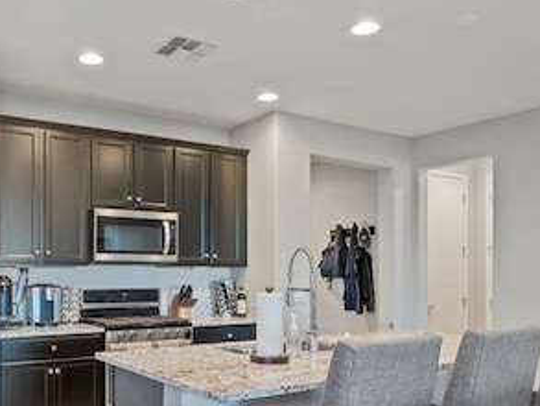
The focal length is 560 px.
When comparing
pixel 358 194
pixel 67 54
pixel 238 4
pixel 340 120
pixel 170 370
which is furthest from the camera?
pixel 358 194

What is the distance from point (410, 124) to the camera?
569 cm

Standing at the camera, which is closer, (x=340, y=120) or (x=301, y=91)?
(x=301, y=91)

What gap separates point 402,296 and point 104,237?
3.16 metres

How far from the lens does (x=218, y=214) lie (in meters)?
5.15

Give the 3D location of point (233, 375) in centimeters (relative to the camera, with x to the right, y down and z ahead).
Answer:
(-14, 66, 208)

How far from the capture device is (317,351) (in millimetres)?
2852

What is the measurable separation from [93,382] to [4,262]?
3.58 ft

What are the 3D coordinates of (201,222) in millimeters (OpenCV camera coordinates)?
(-627, 182, 5030)

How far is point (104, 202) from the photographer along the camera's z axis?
441 cm

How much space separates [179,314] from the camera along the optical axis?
4.95m

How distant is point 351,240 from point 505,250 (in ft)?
4.91

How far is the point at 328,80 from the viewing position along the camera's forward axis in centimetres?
434

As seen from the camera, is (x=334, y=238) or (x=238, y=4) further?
(x=334, y=238)

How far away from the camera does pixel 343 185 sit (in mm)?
6620

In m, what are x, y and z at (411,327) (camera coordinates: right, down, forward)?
(1.44, 1.31, 5.98)

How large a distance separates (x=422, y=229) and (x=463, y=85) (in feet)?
6.17

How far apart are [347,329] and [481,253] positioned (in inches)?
77.5

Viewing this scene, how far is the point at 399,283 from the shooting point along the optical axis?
19.5 feet

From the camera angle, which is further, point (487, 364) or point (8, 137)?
point (8, 137)

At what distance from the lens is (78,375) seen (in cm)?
378

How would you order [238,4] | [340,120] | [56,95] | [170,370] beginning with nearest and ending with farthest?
[170,370]
[238,4]
[56,95]
[340,120]

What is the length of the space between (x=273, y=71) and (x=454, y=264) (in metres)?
3.81
